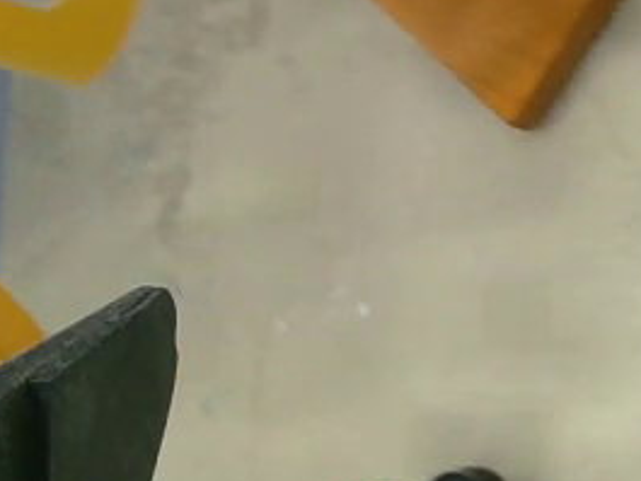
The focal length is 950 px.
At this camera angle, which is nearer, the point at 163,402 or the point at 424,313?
the point at 163,402

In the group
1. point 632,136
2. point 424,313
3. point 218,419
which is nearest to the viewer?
point 632,136

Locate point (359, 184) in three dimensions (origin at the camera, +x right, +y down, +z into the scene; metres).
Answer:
(0.022, -0.031, 0.530)

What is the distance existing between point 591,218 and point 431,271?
0.098 m

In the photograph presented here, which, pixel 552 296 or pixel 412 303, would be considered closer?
pixel 552 296

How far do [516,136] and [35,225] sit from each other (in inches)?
20.23

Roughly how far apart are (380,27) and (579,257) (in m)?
0.190

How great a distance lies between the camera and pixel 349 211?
53.4cm

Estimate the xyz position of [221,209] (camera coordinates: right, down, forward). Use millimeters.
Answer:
(-62, -21, 630)

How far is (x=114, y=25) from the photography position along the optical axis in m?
0.369

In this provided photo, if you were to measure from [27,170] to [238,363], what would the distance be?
1.185ft

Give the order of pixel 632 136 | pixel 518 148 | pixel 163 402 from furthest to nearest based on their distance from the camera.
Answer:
1. pixel 518 148
2. pixel 632 136
3. pixel 163 402

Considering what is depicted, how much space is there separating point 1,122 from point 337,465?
1.954 feet

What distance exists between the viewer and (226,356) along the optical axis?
1.995 feet

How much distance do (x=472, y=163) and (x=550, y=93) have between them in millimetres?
60

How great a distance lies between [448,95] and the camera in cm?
48.3

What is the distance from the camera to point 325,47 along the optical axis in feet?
1.857

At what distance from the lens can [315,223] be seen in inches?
21.87

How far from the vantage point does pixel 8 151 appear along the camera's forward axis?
89.6 centimetres

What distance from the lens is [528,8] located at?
16.61 inches

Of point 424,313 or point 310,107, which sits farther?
point 310,107

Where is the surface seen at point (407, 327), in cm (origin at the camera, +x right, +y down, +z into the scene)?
(4.6, 4.4, 49.1)

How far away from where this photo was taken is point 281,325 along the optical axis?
1.870 feet
